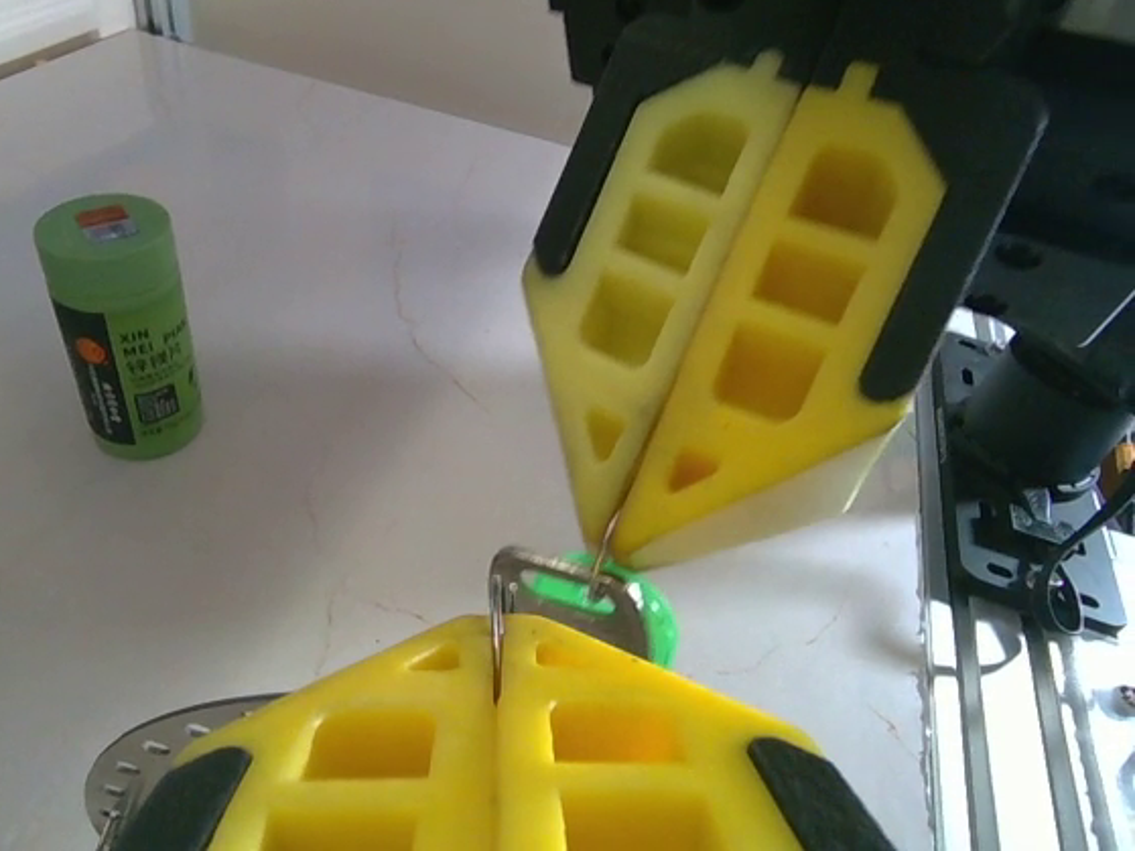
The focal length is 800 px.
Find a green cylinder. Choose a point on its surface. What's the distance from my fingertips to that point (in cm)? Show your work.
Where the fingertips would meet: pixel (499, 659), depth ~ 9.4 cm
Green cylinder: pixel (108, 252), depth ~ 29.3 cm
Ahead = object depth - fingertip depth = 29.3 - 9.4 = 19.9 cm
Right of the fingertips ~ -14.1 cm
Down from the fingertips ~ -7.5 cm
Straight-line distance = sqrt(ahead**2 + right**2 + down**2) = sqrt(19.9**2 + (-14.1)**2 + (-7.5)**2) = 25.5 cm
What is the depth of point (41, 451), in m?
0.352
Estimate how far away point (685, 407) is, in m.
0.097
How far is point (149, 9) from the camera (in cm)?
79.4
